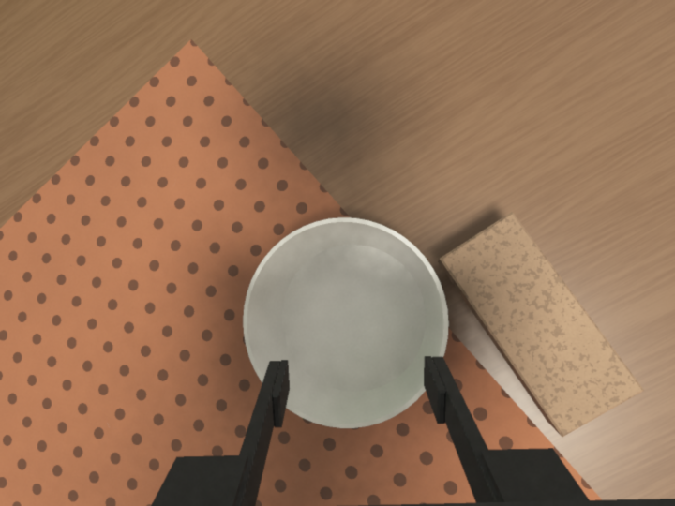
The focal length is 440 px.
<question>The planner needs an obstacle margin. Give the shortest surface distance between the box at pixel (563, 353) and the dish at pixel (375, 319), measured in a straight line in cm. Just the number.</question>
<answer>0.6</answer>
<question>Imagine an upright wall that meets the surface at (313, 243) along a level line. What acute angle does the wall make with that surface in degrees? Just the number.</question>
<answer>18</answer>
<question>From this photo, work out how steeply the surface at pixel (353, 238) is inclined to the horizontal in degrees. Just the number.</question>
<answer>68</answer>
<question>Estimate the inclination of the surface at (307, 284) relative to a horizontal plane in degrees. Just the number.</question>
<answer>0</answer>
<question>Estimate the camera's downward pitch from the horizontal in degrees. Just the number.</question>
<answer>78</answer>
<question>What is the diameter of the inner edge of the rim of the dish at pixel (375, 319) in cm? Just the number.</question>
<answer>7.2</answer>
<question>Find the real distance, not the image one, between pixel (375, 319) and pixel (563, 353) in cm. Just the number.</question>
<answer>6.9</answer>
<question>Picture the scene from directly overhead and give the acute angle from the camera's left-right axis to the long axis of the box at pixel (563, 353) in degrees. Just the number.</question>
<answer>57</answer>
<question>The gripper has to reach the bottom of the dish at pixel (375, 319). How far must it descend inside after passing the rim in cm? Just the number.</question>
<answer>2.3</answer>
